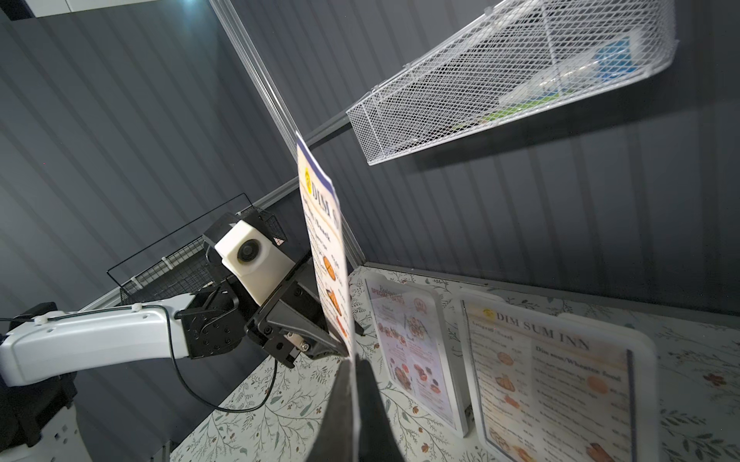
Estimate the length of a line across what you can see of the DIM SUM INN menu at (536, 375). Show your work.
True size ≈ 18.0 cm
Opposite edges: (468, 375), (656, 375)
Size in pixels = 656 - 468 = 188 px
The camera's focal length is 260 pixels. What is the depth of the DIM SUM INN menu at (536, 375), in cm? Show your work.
Depth = focal length · true size / size in pixels = 260 · 18.0 / 188 = 24.9 cm
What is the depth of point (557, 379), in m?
0.245
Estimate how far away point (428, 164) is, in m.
0.588
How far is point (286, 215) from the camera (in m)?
0.863
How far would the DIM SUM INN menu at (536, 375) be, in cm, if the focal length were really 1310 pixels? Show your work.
Depth = focal length · true size / size in pixels = 1310 · 18.0 / 188 = 125.4 cm
